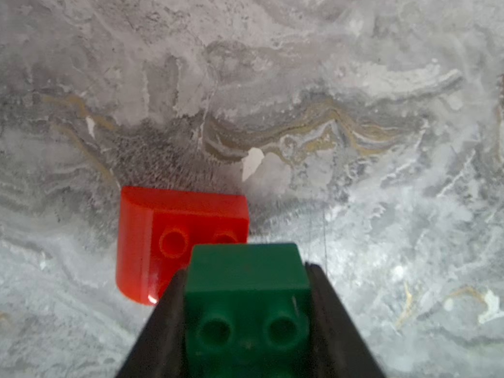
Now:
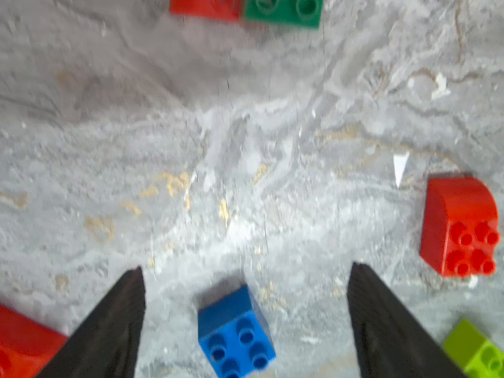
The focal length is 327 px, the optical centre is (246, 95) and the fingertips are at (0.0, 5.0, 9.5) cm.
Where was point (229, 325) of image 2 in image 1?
out of view
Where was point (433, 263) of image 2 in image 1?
out of view
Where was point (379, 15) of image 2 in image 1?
[401, 223]
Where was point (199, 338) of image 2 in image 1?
out of view
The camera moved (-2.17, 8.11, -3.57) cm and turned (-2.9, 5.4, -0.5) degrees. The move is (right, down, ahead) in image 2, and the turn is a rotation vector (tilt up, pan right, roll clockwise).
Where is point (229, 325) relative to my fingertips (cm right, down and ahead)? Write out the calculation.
In image 1: out of view, so can't triangulate
Depth by eye: about 16.6 cm
Right of the camera: about -0.9 cm
Down from the camera: about 11.0 cm
From the fingertips = (right, down, depth) - fingertips = (-0.9, 11.0, 16.6) - (0.0, 5.0, 9.5) = (-0.9, 6.0, 7.1) cm
Between the fingers? no
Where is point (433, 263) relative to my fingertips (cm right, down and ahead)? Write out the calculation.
In image 1: out of view, so can't triangulate
Depth by eye: about 18.7 cm
Right of the camera: about 10.7 cm
Down from the camera: about 9.0 cm
From the fingertips = (right, down, depth) - fingertips = (10.7, 9.0, 18.7) - (0.0, 5.0, 9.5) = (10.7, 4.0, 9.2) cm
Between the fingers? no
